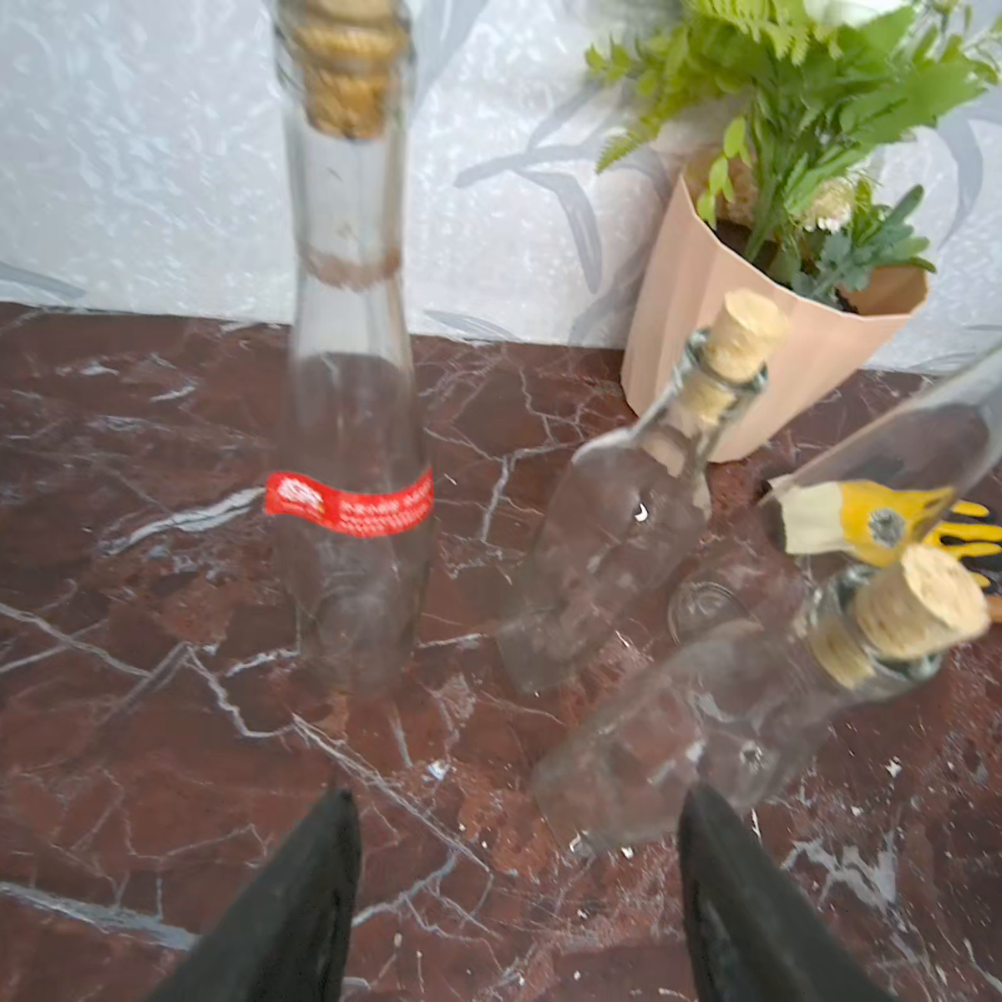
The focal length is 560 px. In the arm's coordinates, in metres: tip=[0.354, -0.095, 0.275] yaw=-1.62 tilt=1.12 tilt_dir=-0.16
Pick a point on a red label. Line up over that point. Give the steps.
Red label: pixel (366, 516)
Going straight down, the gripper lands at: (409, 904)
Gap right in the image ≈ -0.040 m
Gap up in the image ≈ 0.104 m
Image right, in the arm's axes = (cos(yaw), sin(yaw)) = (cos(-1.62), sin(-1.62)) = (-0.049, -0.999)
Image up, in the arm's axes = (-sin(yaw), cos(yaw)) = (0.999, -0.049)
Move = gap right * image right + gap up * image up = -0.040 * (-0.049, -0.999) + 0.104 * (0.999, -0.049) = (0.106, 0.035) m
Target = tip + move = (0.354, -0.095) + (0.106, 0.035) = (0.460, -0.060) m
Distance to move = sqrt(0.106^2 + 0.035^2) = 0.112 m
Lined up already (within 0.02 m)? 0.112 >= 0.02, so no
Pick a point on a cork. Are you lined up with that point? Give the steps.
Cork: pixel (918, 610)
Going straight down, the gripper lands at: (409, 904)
Gap right in the image ≈ 0.092 m
Gap up in the image ≈ 0.041 m
Image right, in the arm's axes = (cos(yaw), sin(yaw)) = (cos(-1.62), sin(-1.62)) = (-0.049, -0.999)
Image up, in the arm's axes = (-sin(yaw), cos(yaw)) = (0.999, -0.049)
Move = gap right * image right + gap up * image up = 0.092 * (-0.049, -0.999) + 0.041 * (0.999, -0.049) = (0.036, -0.094) m
Target = tip + move = (0.354, -0.095) + (0.036, -0.094) = (0.390, -0.189) m
Distance to move = sqrt(0.036^2 + (-0.094)^2) = 0.101 m
Lined up (within 0.02 m)? 0.101 >= 0.02, so no
